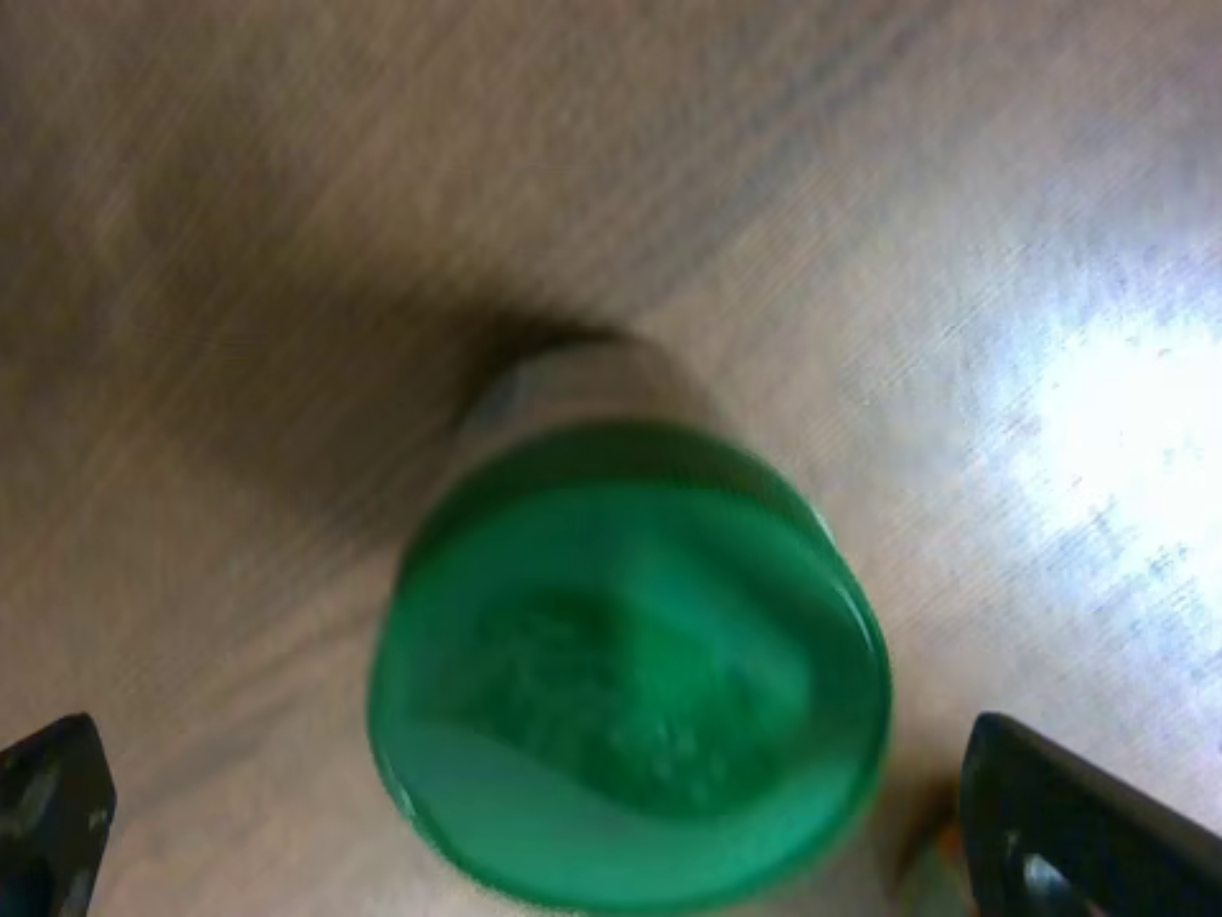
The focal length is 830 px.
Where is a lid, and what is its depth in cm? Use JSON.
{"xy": [625, 668], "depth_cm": 9.7}
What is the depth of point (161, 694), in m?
0.20
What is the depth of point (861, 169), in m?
0.16
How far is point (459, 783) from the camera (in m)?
0.10
